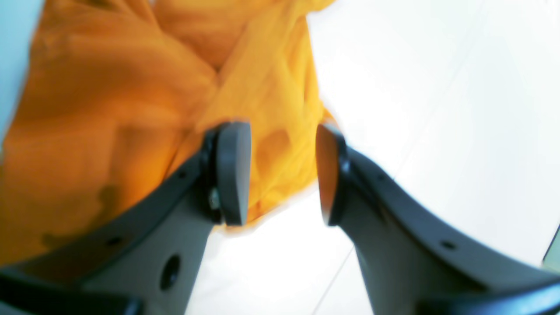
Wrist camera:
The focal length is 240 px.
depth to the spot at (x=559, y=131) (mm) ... 310
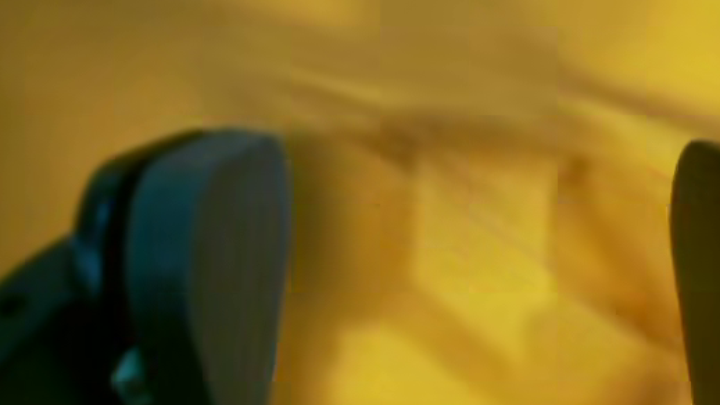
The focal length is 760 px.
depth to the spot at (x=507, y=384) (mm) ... 179
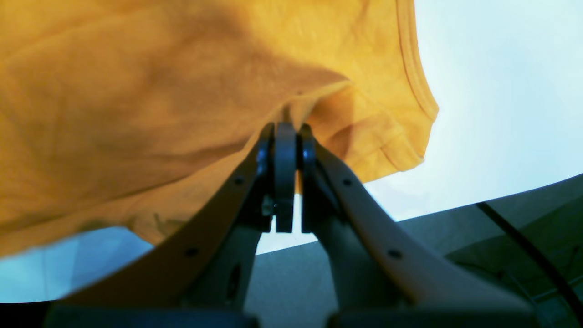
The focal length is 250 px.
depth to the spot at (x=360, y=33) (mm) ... 151
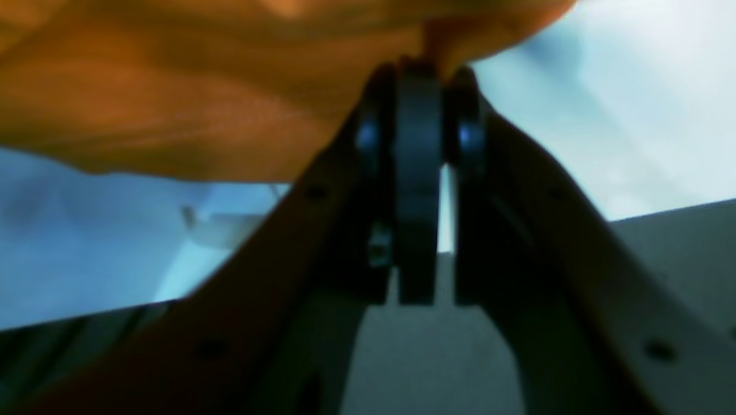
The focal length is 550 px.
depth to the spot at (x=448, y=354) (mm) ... 1215
